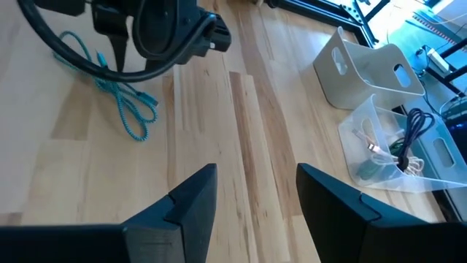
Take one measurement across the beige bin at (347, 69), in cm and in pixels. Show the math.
True span ≈ 22.3 cm
Edges: (315, 59), (422, 95)
Span in the image = √((422 − 315)² + (95 − 59)²) = 113 px
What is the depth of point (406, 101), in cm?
45.9
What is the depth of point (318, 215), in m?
0.083
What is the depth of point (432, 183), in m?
0.355
